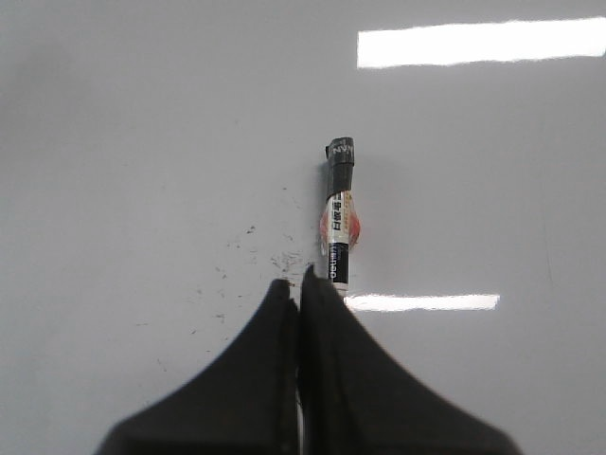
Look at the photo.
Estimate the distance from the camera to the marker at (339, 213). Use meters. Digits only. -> 0.332
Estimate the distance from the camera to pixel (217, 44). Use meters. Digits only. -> 0.398
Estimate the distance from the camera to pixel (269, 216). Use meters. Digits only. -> 0.359
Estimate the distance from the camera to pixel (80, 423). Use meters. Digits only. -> 0.322
